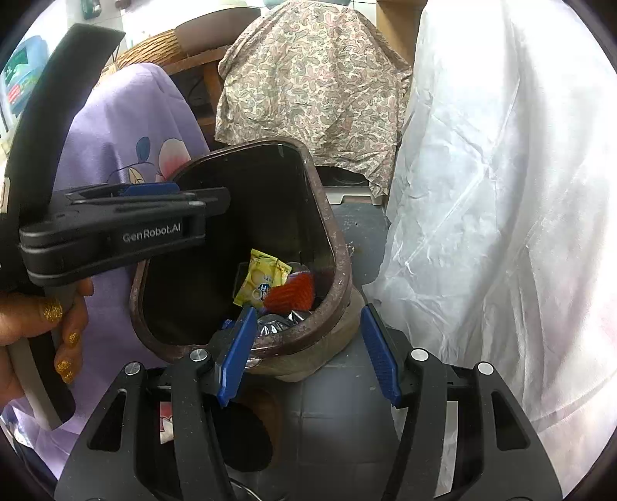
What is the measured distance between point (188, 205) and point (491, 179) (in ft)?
1.039

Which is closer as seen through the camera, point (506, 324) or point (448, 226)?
point (506, 324)

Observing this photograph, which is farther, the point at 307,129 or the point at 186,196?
the point at 307,129

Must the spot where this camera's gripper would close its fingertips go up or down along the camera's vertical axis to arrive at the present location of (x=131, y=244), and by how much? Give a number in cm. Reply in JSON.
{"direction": "up", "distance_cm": 3.8}

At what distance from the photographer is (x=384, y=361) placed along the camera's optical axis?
7.8 centimetres

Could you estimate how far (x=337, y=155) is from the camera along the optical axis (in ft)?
2.411

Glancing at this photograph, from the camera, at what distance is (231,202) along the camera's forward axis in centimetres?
39.1

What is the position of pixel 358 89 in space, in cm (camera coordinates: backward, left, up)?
(-56.5, -14.5, 46.2)

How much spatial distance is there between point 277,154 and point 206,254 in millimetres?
202

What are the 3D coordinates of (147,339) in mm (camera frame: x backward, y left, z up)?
(-151, 133, -74)

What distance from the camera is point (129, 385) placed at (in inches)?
2.03

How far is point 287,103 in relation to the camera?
60.9 centimetres

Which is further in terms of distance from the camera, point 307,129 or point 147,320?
point 307,129

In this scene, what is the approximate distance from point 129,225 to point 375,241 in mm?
846

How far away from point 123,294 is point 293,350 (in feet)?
0.592

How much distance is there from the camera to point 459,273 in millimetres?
297

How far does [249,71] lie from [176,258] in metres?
0.572

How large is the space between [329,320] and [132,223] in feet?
0.437

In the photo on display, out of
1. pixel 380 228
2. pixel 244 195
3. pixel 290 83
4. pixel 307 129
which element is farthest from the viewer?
pixel 380 228

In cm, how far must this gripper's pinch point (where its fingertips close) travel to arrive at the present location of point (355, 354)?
56.1

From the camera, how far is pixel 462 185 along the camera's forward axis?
276 millimetres

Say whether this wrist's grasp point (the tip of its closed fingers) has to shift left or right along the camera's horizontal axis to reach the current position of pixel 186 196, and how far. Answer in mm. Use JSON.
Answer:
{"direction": "left", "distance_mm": 67}

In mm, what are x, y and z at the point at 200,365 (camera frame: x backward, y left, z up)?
(-66, 36, -39)

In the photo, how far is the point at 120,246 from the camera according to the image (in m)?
0.066

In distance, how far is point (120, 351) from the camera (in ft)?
0.567

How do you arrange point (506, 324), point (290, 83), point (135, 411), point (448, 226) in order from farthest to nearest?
point (290, 83) > point (448, 226) > point (506, 324) > point (135, 411)

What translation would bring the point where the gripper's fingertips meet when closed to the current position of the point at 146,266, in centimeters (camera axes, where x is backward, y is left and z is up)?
(-7.6, 17.0, 1.9)
